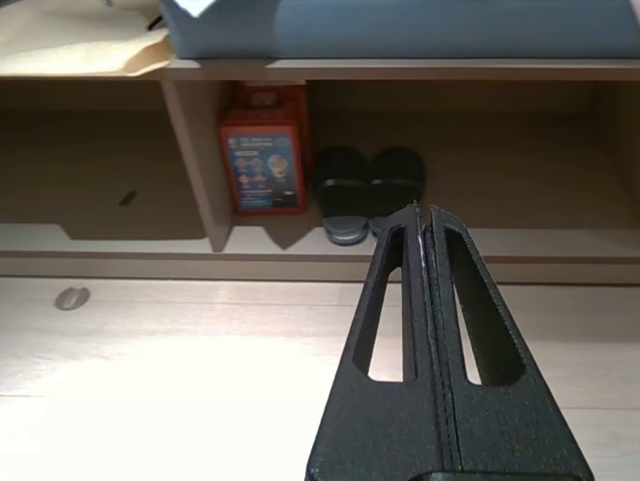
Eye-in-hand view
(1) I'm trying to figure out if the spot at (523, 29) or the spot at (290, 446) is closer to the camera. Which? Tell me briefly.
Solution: the spot at (523, 29)
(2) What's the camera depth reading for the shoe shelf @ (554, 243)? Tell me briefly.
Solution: Close to 36.3 in.
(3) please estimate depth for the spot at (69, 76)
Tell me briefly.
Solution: Roughly 28.1 in.
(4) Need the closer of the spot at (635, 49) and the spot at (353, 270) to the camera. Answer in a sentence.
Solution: The spot at (635, 49) sits closer.
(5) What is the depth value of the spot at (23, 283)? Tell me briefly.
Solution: Maybe 42.0 in.
